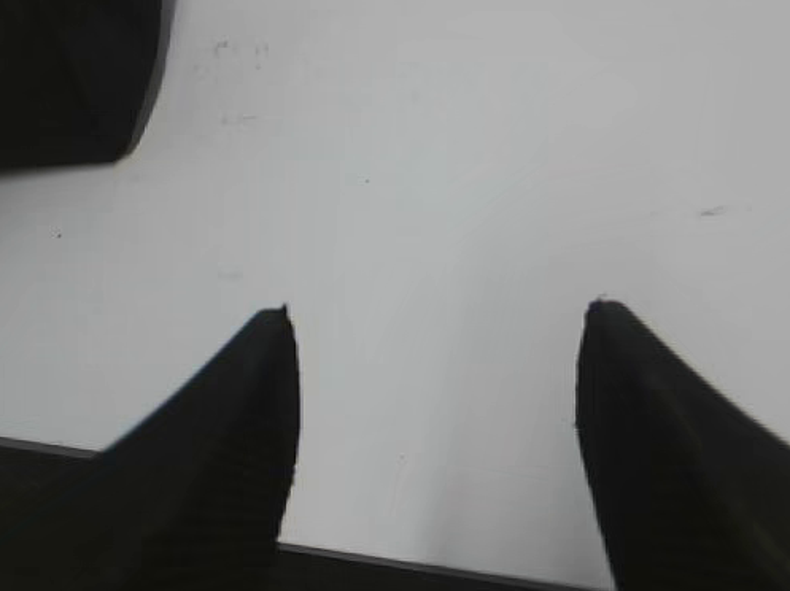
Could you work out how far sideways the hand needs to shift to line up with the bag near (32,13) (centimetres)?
17.6 to the left
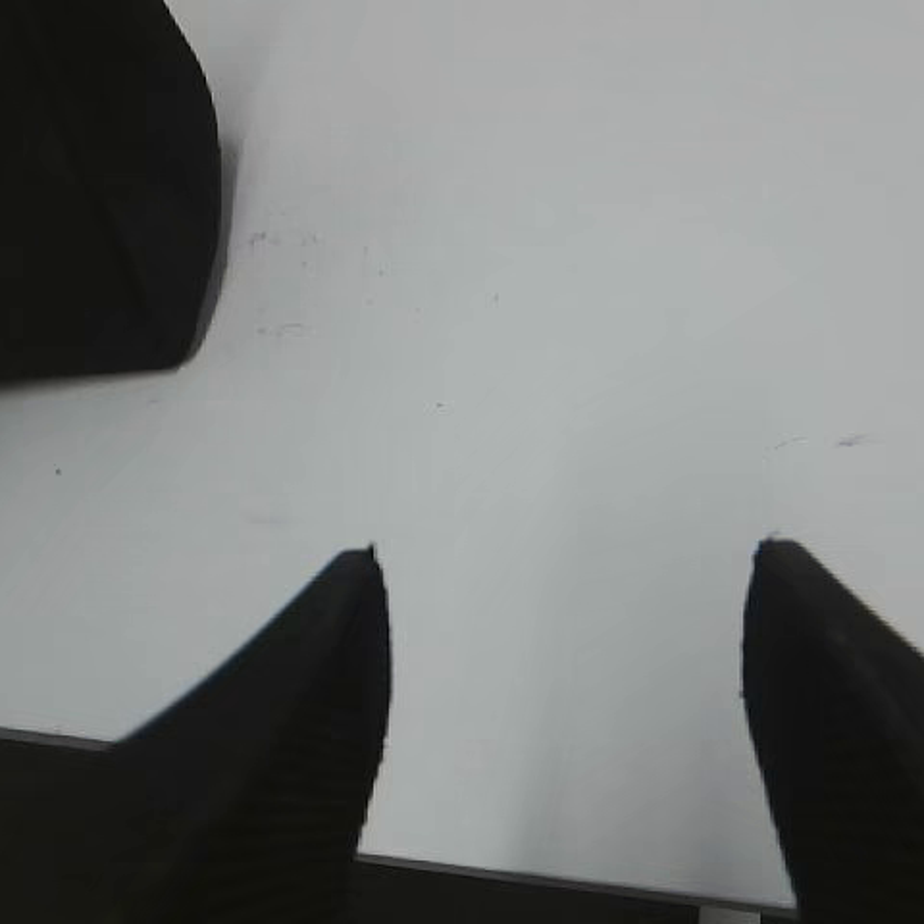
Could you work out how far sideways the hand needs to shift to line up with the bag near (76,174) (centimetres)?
17.4 to the left
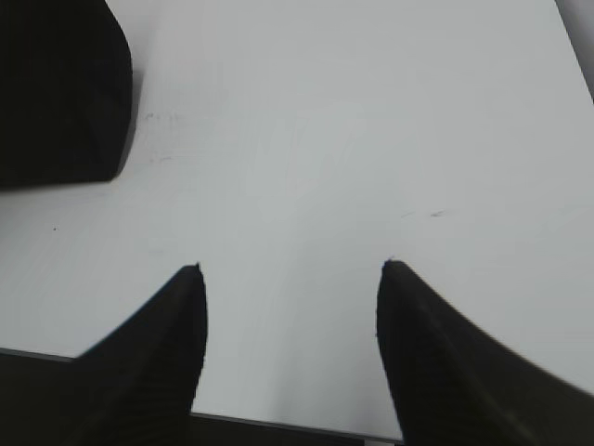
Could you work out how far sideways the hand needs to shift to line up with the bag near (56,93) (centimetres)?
17.8 to the left
